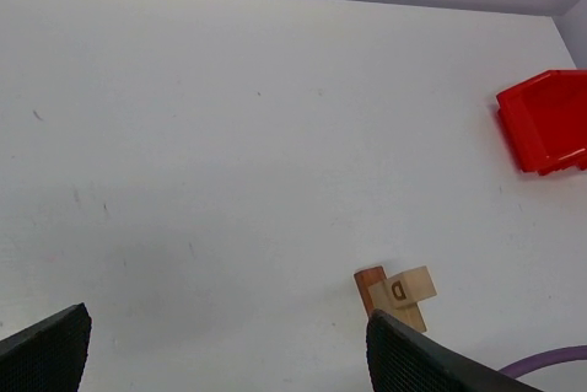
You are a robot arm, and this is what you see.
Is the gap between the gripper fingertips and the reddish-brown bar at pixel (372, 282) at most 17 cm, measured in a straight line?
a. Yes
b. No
b
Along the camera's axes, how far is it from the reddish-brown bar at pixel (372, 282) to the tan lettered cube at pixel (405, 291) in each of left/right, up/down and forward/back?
right: 1.6 cm, down: 0.6 cm and back: 5.6 cm
